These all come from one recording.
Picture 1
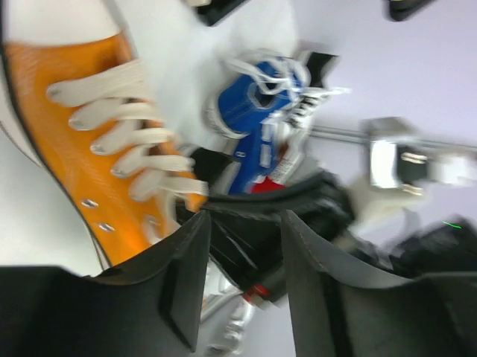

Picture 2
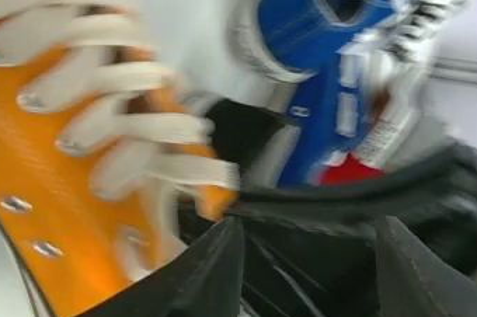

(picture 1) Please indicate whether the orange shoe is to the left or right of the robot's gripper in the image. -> left
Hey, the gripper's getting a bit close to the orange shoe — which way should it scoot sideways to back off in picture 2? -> right
